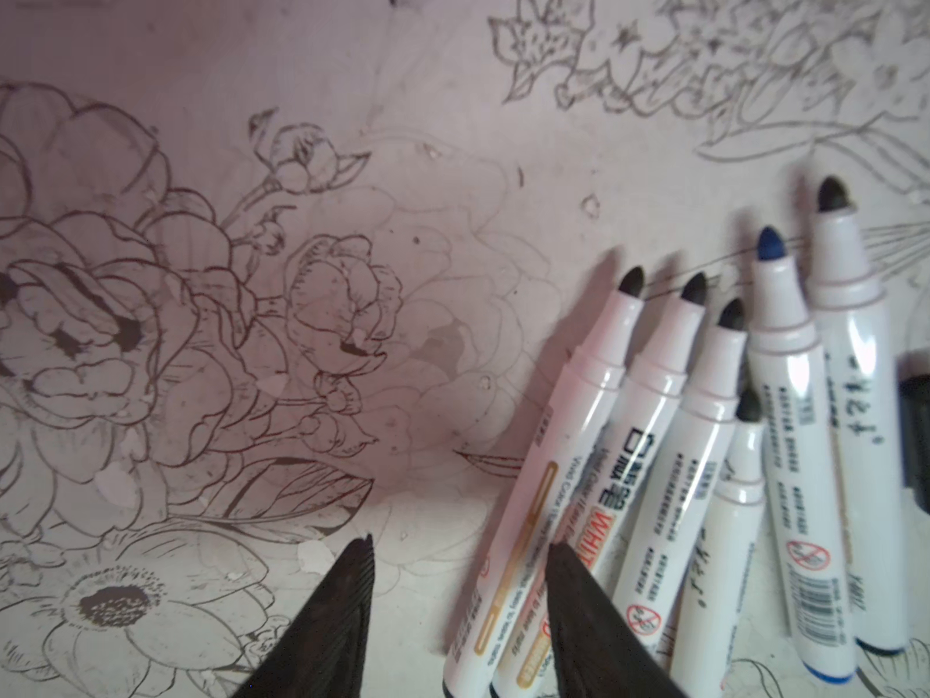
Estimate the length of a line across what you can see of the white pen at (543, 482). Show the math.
Real size ≈ 1.4 cm
Edges: (520, 472), (571, 494)
Size in pixels = √((571 − 520)² + (494 − 472)²) = 56 px
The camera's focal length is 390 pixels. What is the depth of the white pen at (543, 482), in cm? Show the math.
Distance = focal length × real size / size in pixels = 390 × 1.4 / 56 = 9.8 cm
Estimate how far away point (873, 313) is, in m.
0.085
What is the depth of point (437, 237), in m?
0.089
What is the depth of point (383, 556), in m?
0.115
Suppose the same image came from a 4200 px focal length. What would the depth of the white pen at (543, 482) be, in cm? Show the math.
Distance = focal length × real size / size in pixels = 4200 × 1.4 / 56 = 105.0 cm
